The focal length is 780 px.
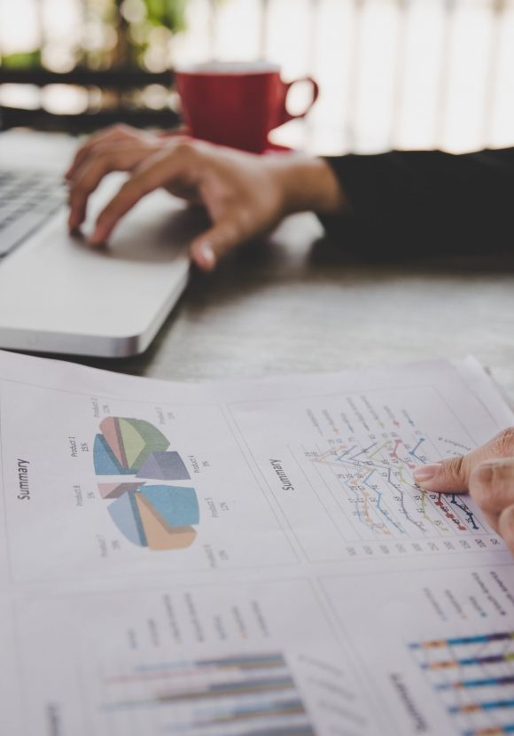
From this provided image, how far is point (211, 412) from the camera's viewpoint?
490mm

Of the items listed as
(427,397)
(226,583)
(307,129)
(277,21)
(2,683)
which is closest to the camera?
(2,683)

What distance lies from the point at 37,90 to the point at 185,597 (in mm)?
1371

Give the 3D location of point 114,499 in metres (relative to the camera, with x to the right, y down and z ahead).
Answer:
(-0.07, 0.07, 0.40)

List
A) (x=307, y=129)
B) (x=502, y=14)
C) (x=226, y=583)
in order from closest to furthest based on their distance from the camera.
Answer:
(x=226, y=583)
(x=307, y=129)
(x=502, y=14)

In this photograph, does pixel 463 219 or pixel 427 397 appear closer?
pixel 427 397

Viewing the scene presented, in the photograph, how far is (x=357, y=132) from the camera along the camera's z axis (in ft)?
10.3

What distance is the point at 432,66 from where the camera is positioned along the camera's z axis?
4.22 meters

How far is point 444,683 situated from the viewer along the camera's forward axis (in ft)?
0.98

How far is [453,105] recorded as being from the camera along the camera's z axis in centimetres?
412

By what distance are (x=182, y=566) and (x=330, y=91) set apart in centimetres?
400

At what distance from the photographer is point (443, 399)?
52cm

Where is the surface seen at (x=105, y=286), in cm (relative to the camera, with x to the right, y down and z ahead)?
(-12, -7, 63)

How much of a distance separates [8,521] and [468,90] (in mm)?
4245

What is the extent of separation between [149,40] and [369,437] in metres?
3.29

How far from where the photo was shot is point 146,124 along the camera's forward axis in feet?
4.72

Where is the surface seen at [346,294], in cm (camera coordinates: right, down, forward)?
(8, -7, 73)

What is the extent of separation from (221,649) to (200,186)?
584 millimetres

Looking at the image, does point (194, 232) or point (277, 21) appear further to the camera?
point (277, 21)

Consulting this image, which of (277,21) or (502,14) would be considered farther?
(277,21)

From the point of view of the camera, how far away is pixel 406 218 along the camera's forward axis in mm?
857

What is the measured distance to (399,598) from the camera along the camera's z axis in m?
0.34

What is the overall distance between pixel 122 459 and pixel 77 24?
327 cm
